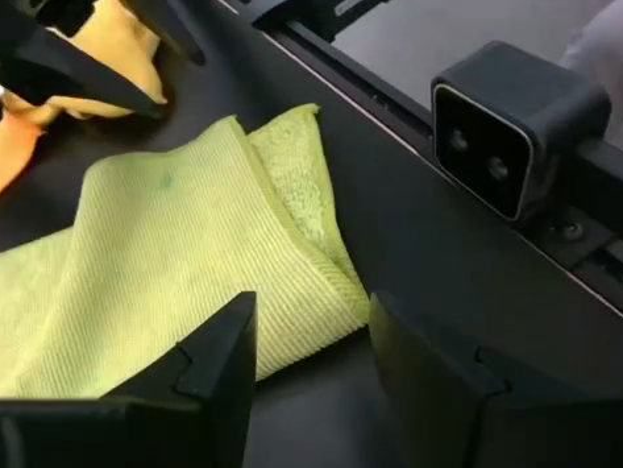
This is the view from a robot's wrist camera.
- Tell me if the spot at pixel (324,92) is beyond 500 mm from the camera.
- no
- Now determine: the spot at pixel (36,141) or the spot at pixel (229,175), which is farther from the camera?
- the spot at pixel (36,141)
- Which is nearer to us in this shot, the spot at pixel (28,133) or the spot at pixel (374,164)?
- the spot at pixel (374,164)
- Quick one: depth of the spot at pixel (510,368), in millimetres? A rough figure will do.
- 69 mm
- How far back from the lens is the spot at pixel (415,342), in millimetres? A rough figure will do.
- 80 mm
- Judging from the image, how far is the spot at pixel (229,175) from the spot at pixel (36,141), in millimetres? A rough figure will do.
- 209 mm
